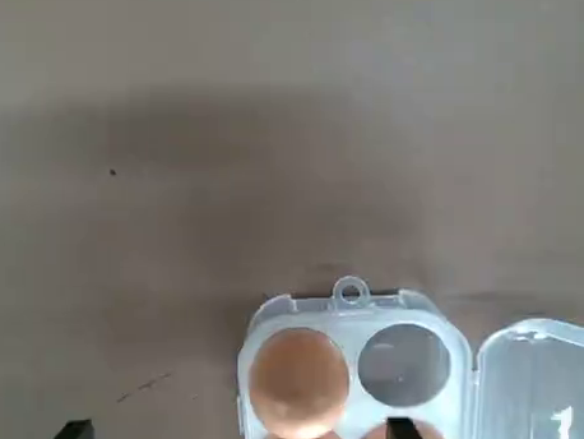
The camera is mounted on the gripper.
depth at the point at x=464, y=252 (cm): 23.4
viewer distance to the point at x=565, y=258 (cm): 23.5
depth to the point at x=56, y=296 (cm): 24.1
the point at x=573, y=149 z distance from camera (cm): 22.4
